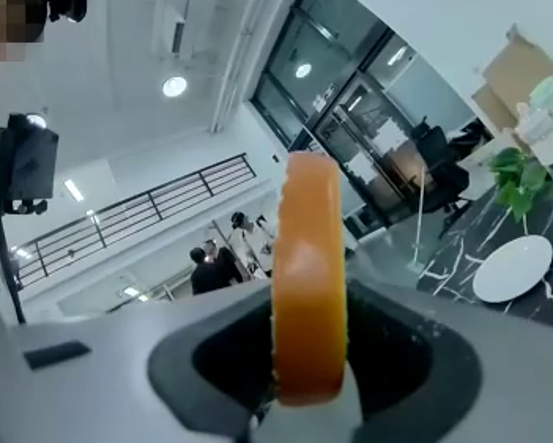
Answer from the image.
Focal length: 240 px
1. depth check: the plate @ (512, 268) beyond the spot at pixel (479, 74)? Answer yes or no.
No
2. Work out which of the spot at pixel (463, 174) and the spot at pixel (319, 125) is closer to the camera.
It's the spot at pixel (463, 174).
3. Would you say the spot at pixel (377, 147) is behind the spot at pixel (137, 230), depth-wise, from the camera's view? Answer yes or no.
No
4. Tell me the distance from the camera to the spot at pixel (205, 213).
Approximately 5.2 m.
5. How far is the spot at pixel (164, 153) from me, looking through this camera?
The spot at pixel (164, 153) sits about 5.5 m away.
